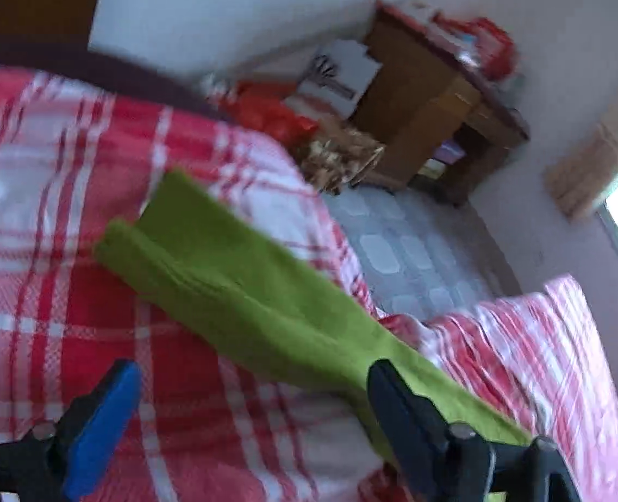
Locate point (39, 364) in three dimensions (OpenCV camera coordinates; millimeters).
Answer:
(-99, 42, 89)

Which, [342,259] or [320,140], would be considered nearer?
[342,259]

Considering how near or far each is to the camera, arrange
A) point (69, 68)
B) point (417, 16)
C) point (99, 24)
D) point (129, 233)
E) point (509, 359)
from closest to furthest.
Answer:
point (129, 233) < point (69, 68) < point (509, 359) < point (99, 24) < point (417, 16)

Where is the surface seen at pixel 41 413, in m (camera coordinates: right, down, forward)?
(-0.094, 0.058, 0.080)

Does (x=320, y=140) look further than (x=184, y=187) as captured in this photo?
Yes

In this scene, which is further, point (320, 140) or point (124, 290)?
point (320, 140)

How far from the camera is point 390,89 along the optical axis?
4.301 feet

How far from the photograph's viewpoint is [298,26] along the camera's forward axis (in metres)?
1.25

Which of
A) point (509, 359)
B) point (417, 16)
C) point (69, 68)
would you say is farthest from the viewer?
point (417, 16)

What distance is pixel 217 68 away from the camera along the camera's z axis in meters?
1.28

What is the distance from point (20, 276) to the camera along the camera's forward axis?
10.0 centimetres

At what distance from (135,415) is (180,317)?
4.5 centimetres

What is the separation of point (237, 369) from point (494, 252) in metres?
2.26

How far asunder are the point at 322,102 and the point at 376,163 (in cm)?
37.8

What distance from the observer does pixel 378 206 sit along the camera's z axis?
150.6 cm

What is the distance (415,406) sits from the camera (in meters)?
0.08

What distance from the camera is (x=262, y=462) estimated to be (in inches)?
4.14

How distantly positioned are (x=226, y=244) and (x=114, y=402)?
88 mm

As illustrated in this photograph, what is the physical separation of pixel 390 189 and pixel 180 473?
5.428 ft

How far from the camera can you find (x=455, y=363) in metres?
0.23

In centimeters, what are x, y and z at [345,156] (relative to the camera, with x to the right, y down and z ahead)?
(15.4, -37.7, 130.1)

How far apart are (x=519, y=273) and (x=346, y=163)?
1.43 m

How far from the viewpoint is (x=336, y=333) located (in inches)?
5.98
